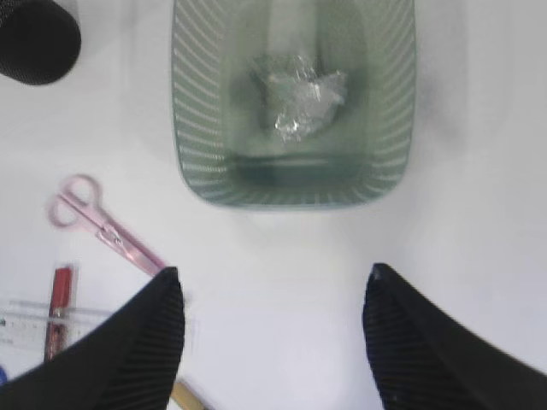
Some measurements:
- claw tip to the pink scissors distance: 29.6 cm.
